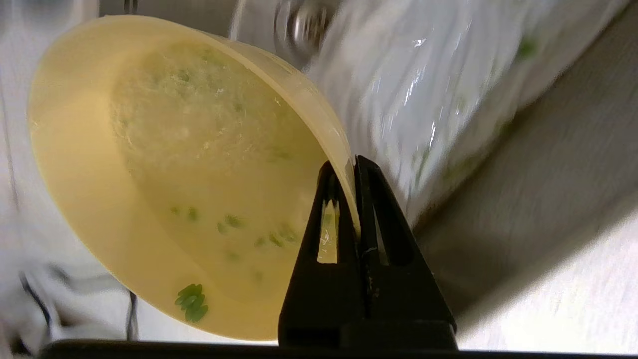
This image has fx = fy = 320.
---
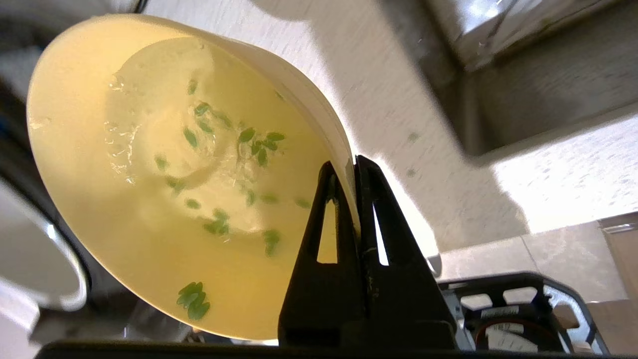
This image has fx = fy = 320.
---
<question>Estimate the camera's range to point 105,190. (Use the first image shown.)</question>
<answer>I'd say 16.7 centimetres.</answer>
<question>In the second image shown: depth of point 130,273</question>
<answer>Estimated at 16.7 centimetres.</answer>
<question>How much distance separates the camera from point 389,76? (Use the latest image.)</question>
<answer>27.9 centimetres.</answer>
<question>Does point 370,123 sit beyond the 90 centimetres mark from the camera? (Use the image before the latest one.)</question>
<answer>no</answer>
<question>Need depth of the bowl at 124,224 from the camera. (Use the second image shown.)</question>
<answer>I'd say 17.4 centimetres.</answer>
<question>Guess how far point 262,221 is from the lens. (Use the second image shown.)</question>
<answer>Approximately 18.3 centimetres.</answer>
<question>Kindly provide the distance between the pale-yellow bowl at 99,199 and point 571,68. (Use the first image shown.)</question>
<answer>Close to 43.2 centimetres.</answer>
